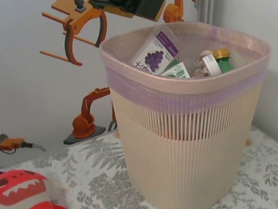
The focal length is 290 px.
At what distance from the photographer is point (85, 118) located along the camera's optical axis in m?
0.842

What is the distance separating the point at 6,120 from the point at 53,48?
20.9 cm

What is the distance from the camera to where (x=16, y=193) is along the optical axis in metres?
0.511

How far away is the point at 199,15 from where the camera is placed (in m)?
0.869

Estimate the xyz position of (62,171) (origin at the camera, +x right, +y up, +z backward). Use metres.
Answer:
(-0.173, -0.155, -0.683)

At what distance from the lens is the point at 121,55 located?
53.8cm

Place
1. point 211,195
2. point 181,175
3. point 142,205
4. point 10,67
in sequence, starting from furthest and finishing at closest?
1. point 10,67
2. point 142,205
3. point 211,195
4. point 181,175

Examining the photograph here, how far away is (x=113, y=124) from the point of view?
35.25 inches

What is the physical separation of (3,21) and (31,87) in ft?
0.507

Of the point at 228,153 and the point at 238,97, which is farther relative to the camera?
the point at 228,153

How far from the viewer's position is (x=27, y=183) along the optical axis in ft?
1.754

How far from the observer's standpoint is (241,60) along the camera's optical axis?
0.551 meters

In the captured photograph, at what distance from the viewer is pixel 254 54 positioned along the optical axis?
20.49 inches

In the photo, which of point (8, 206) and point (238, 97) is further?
point (8, 206)

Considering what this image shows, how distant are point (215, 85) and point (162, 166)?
0.180 meters

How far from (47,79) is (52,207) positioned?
1.108 feet

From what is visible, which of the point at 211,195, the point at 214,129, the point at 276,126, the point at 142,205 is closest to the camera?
the point at 214,129

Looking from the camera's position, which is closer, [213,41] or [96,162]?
[213,41]

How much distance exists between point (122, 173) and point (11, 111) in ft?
1.012

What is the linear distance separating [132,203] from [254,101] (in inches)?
12.30

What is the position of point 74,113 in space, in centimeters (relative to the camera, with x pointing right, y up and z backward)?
(-17.3, -2.6, -81.9)

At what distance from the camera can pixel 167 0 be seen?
2.636ft

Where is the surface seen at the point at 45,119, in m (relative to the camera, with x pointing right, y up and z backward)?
(-0.239, -0.040, -0.789)
